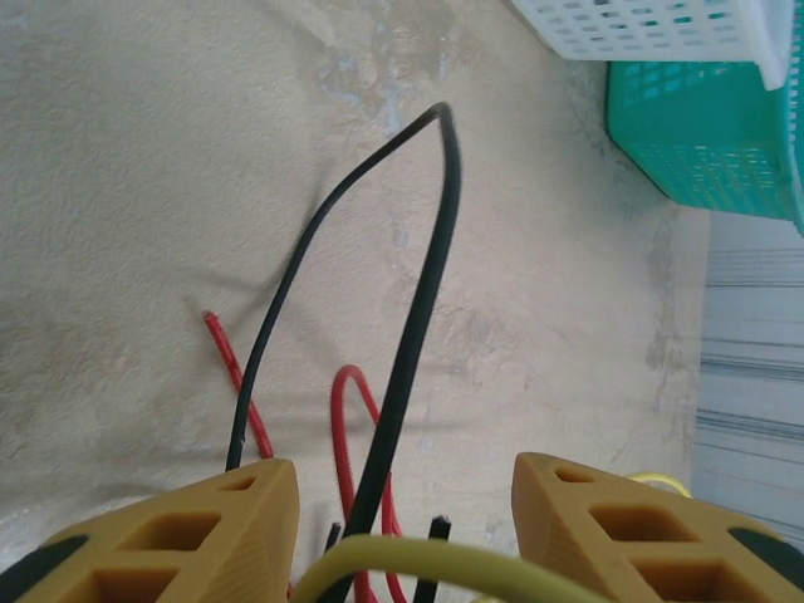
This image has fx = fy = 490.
<question>Which way should the teal basket located at column 701, row 126 slide to get farther from the centre of the photo, right or left?
(1) right (2) left</question>
<answer>1</answer>
<question>A puck slides from the teal basket located at column 701, row 126 horizontally toward the right border of the image. Will it go over the image's central vertical line?
(1) yes (2) no</question>
<answer>2</answer>
